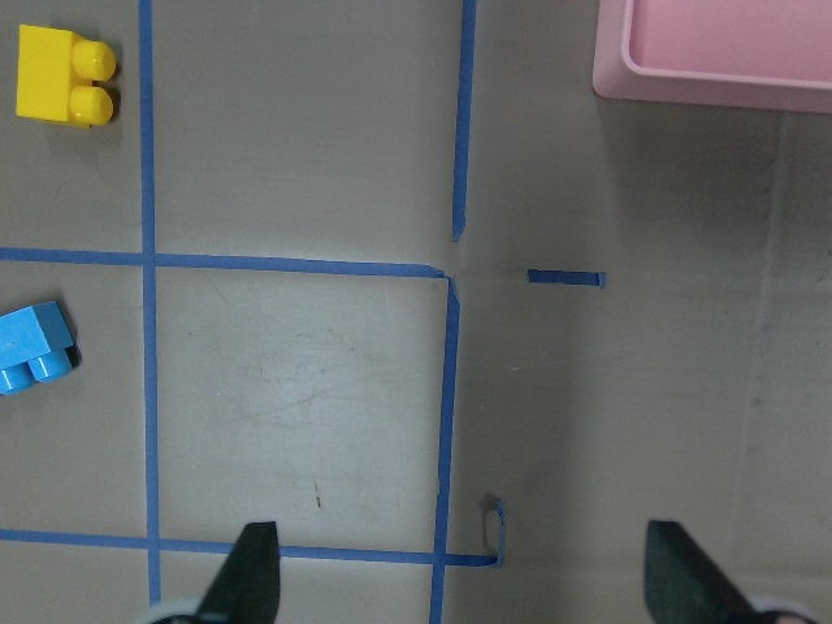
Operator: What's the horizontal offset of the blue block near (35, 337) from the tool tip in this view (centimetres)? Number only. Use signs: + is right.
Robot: -30.3
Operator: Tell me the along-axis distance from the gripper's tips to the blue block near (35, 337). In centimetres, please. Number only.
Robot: 29.2
